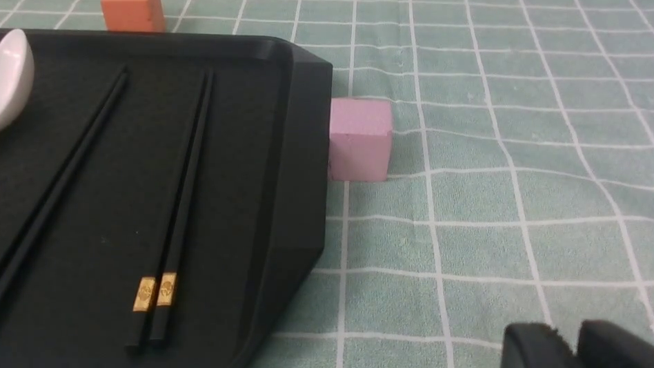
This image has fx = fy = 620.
Find the distance between point (478, 270) and the camera. Round it.
Answer:
About 31 centimetres.
how much farther is point (421, 27) compared to the black tray at (284, 168)
Round it.
Answer:
About 21 centimetres.
Is point (569, 58) set back farther from the camera than point (211, 248)? True or false?
Answer:
True.
Checking: how far is point (67, 158) from my camera right now? Round it.
Answer:
About 36 centimetres.
Which sits closer to the camera, point (430, 142) or point (399, 345), in this frame?
Answer:
Point (399, 345).
